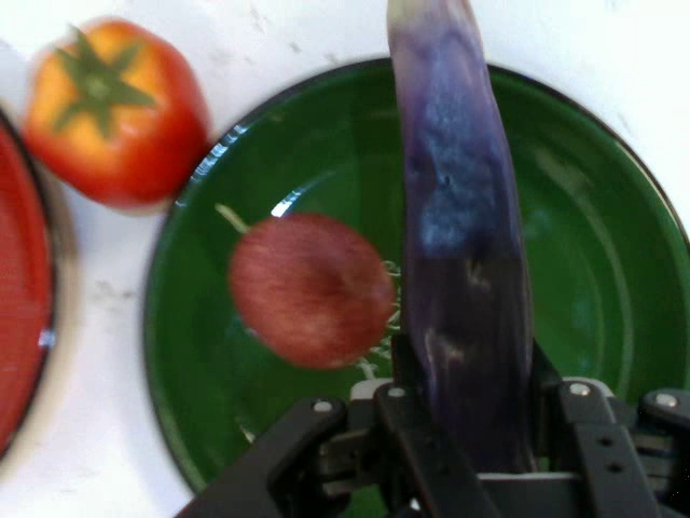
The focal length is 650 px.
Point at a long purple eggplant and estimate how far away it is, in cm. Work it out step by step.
Pixel: (466, 281)
Opposite edges: (405, 238), (521, 233)
Size in the image = √((521 − 405)² + (238 − 233)²) = 116 px
Physical size ≈ 2.9 cm
Distance = focal length × physical size / size in the image = 650 × 2.9 / 116 = 16.2 cm
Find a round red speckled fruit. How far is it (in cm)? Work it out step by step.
Pixel: (313, 288)
Opposite edges: (251, 228), (370, 347)
Size in the image = √((370 − 251)² + (347 − 228)²) = 168 px
Physical size ≈ 6.5 cm
Distance = focal length × physical size / size in the image = 650 × 6.5 / 168 = 25.1 cm
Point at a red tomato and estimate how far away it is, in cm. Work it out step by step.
Pixel: (119, 121)
Opposite edges: (70, 183), (166, 42)
Size in the image = √((166 − 70)² + (183 − 42)²) = 171 px
Physical size ≈ 6.8 cm
Distance = focal length × physical size / size in the image = 650 × 6.8 / 171 = 25.8 cm
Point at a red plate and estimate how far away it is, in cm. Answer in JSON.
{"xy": [27, 275], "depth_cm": 29.8}
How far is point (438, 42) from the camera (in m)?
0.170
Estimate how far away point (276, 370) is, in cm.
29.0
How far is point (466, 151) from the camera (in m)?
0.164
